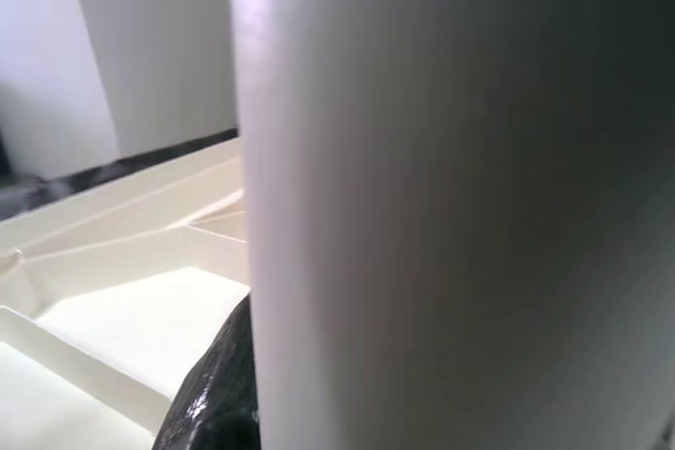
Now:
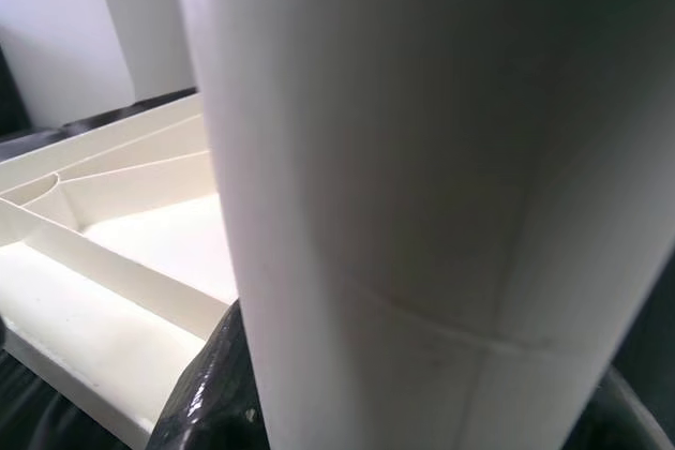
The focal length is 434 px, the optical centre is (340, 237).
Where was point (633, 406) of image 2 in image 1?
out of view
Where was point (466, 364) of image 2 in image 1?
out of view
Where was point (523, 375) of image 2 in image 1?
out of view
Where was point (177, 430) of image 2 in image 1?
on the gripper
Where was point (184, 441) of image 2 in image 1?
on the gripper
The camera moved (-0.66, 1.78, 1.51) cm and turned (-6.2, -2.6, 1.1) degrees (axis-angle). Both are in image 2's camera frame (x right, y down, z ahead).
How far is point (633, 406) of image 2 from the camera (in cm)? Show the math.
Same point in image 1: out of view, so can't triangulate
Depth by eye ≈ 6.0 cm
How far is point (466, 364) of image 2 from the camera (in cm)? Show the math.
Same point in image 1: out of view, so can't triangulate
Depth by eye ≈ 5.3 cm
